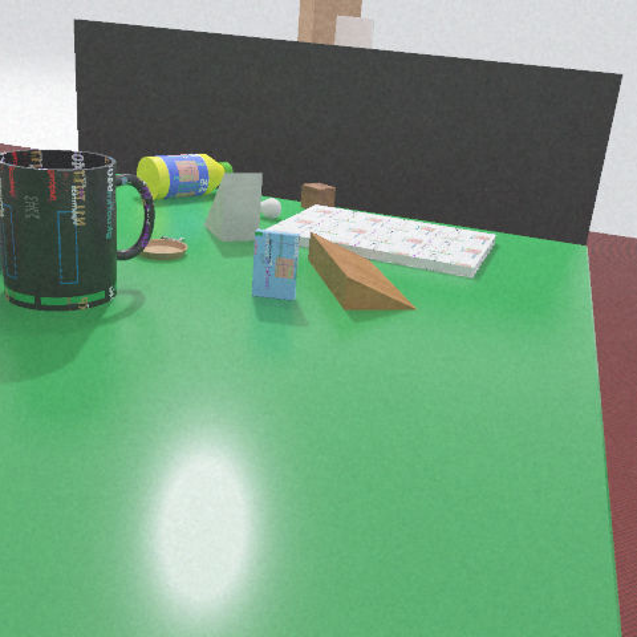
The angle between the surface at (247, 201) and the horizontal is 90 degrees.
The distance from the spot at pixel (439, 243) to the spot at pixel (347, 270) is 22.5 cm.
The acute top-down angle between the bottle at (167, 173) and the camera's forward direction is 45 degrees.
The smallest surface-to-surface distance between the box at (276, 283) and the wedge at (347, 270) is 3.9 cm.
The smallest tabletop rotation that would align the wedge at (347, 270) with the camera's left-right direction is 77 degrees.
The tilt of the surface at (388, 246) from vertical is 88 degrees.
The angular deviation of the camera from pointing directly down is 69 degrees.
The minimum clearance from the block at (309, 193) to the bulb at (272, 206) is 7.1 cm.
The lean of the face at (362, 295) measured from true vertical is 0 degrees.
